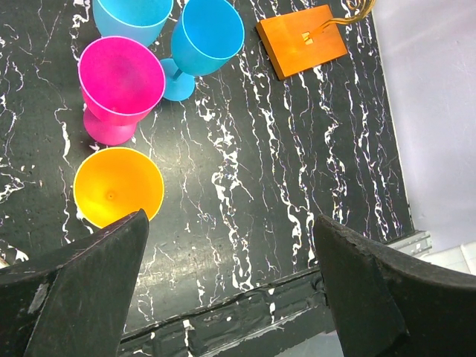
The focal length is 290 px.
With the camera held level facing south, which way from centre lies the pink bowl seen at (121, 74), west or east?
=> east
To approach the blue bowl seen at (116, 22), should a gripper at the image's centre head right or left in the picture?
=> left
